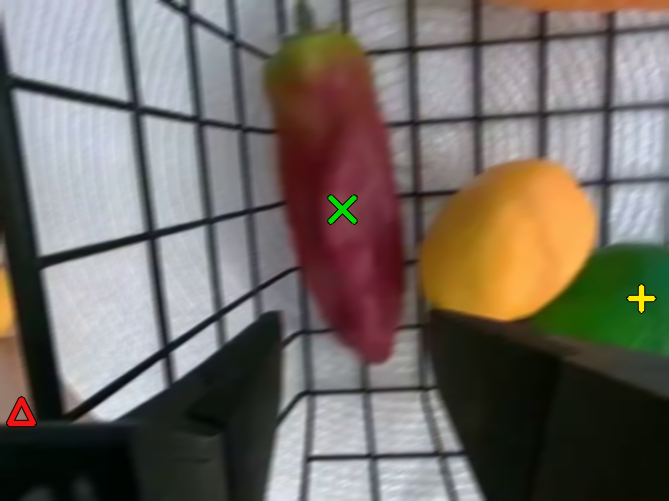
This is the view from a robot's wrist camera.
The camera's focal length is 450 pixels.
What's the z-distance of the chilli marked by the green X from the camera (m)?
0.154 m.
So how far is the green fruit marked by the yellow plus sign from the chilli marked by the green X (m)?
0.105 m.
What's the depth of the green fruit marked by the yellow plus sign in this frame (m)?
0.155 m.
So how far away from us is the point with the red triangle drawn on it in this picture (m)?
0.214 m.
